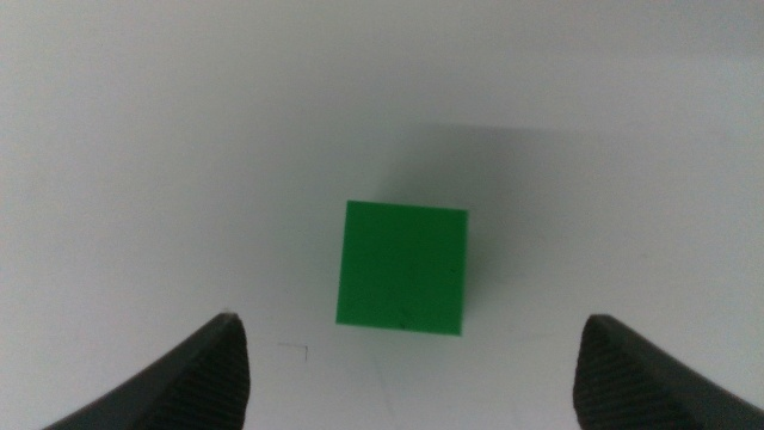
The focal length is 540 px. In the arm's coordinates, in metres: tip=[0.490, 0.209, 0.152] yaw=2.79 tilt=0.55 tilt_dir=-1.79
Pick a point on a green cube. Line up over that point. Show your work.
Green cube: pixel (401, 265)
Where the gripper would land: (420, 337)
Offset right in the picture ≈ -0.007 m
Offset up in the picture ≈ 0.028 m
Picture right, in the arm's axes = (cos(yaw), sin(yaw)) = (cos(2.79), sin(2.79)) = (-0.939, 0.344)
Picture up, in the arm's axes = (-sin(yaw), cos(yaw)) = (-0.344, -0.939)
Move = offset right · picture right + offset up · picture up = -0.007 · (-0.939, 0.344) + 0.028 · (-0.344, -0.939) = (-0.003, -0.029) m
Target = tip + move = (0.490, 0.209) + (-0.003, -0.029) = (0.487, 0.180) m
Distance to move = √((-0.003)² + (-0.029)²) = 0.029 m
Lined up before the move (within 0.02 m)? 0.029 ≥ 0.02, so no
